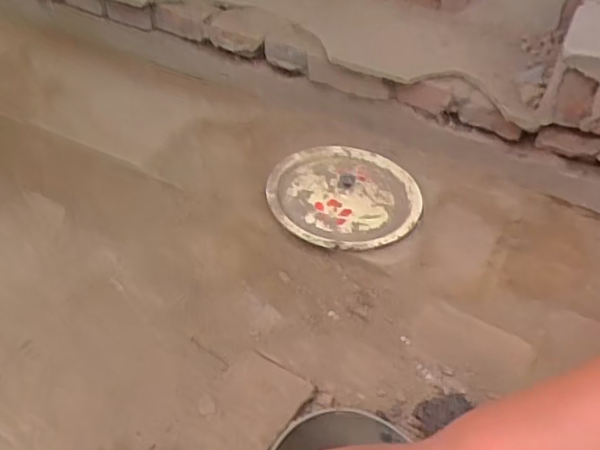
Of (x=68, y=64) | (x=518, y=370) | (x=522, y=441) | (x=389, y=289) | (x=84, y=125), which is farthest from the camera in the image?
(x=68, y=64)

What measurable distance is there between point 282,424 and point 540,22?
38.00 inches

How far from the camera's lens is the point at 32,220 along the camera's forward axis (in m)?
1.019

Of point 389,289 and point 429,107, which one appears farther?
point 429,107

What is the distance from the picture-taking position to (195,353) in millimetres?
831

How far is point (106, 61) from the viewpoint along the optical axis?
1337 mm

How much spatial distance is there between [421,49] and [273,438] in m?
0.831

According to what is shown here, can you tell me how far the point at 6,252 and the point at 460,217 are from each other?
0.773m

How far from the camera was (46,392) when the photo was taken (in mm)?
773

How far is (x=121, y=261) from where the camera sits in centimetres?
94.3

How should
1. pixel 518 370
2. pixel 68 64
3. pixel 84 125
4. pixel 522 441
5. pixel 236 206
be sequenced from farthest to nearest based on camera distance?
pixel 68 64
pixel 84 125
pixel 236 206
pixel 518 370
pixel 522 441

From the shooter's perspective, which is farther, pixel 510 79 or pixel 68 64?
pixel 68 64

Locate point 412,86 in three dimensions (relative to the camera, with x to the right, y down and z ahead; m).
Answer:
(0.206, -0.254, 1.100)

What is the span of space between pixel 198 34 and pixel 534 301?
0.856 meters

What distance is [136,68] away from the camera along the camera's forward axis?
134.4 centimetres

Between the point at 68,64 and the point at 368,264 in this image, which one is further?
the point at 68,64

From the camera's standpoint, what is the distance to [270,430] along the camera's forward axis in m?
0.738

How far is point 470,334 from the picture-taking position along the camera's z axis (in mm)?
867

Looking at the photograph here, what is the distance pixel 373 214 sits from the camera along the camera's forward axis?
3.308ft

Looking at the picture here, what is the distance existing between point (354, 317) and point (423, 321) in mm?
102

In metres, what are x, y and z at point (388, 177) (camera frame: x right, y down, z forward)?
(0.163, -0.087, 1.100)

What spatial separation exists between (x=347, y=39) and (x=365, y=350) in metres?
0.705

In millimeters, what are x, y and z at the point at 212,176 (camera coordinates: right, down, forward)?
(-161, -89, 1104)
